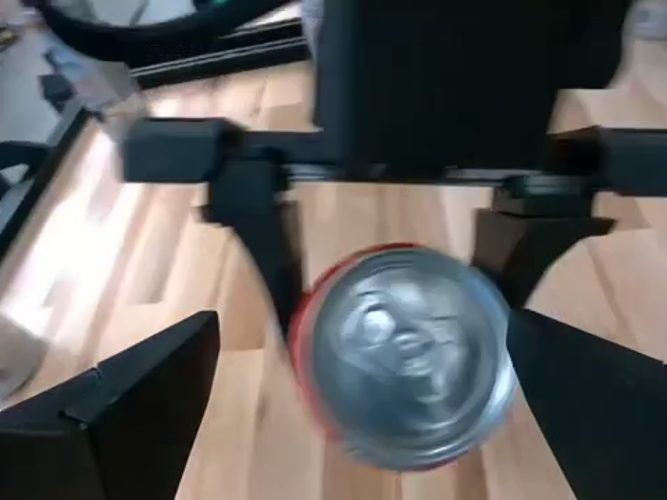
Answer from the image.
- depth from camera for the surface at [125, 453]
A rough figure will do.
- The camera is 7 centimetres from the surface at [125, 453].
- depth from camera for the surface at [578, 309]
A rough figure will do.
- The camera is 28 centimetres from the surface at [578, 309].
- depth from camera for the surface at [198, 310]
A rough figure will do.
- The camera is 34 centimetres from the surface at [198, 310].
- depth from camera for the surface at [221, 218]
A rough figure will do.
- The camera is 14 centimetres from the surface at [221, 218].
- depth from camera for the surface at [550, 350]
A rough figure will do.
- The camera is 9 centimetres from the surface at [550, 350].
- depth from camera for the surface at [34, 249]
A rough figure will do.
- The camera is 42 centimetres from the surface at [34, 249].
